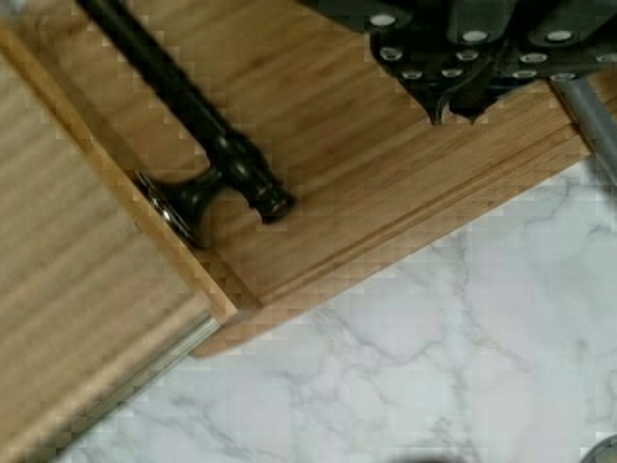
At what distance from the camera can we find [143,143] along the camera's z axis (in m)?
0.42

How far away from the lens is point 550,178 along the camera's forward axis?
1.337ft

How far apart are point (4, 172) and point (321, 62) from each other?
22.8 centimetres

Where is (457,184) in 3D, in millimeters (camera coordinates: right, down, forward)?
(101, -32, 398)

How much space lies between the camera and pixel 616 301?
396mm

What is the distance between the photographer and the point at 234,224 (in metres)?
0.41

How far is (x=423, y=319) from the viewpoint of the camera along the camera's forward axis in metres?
0.41

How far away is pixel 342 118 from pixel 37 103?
0.19 m

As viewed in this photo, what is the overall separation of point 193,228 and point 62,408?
0.369 feet

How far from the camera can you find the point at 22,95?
1.373ft

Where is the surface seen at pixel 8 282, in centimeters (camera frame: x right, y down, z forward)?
(-19.9, 3.4, 40.8)

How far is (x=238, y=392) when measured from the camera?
1.345 ft

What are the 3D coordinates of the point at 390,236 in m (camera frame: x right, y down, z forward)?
(0.055, 0.003, 0.397)

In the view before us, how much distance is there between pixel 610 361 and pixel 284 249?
231 mm

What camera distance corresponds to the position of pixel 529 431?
39.2 centimetres

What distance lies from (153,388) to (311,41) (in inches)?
10.37

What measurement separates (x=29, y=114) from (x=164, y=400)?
21.6 cm

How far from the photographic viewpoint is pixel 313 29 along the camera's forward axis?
41.5cm
